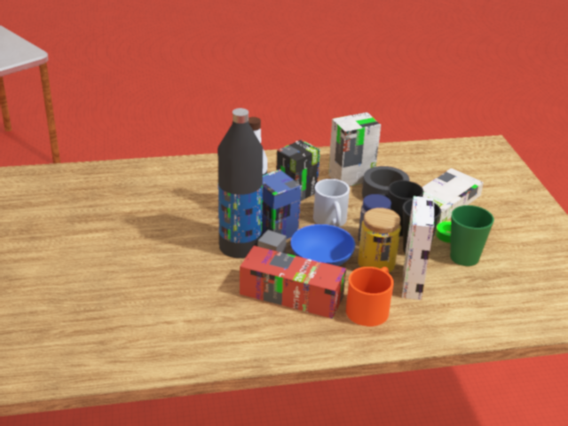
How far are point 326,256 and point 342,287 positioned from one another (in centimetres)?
14.7

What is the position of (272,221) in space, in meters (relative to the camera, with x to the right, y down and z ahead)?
(-0.025, 0.017, 1.700)

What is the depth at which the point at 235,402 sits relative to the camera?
2.230 m

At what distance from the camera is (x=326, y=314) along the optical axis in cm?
154.1

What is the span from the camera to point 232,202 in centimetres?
161.1

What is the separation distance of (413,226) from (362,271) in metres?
0.130

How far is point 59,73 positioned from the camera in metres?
3.906

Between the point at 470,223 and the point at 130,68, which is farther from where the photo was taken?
the point at 130,68

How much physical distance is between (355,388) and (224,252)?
2.584ft

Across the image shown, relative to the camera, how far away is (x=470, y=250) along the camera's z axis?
5.441 ft

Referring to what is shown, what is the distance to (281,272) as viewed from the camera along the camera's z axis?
5.060ft

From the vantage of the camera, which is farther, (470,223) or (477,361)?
(470,223)

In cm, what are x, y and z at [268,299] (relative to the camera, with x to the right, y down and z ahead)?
(-3.0, 16.4, 157.2)

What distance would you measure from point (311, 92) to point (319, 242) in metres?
2.182

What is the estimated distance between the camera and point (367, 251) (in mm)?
1628

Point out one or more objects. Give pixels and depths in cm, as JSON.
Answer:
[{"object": "mug", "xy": [331, 202], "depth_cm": 175.0}]

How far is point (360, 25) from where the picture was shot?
178.54 inches

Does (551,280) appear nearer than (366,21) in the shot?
Yes
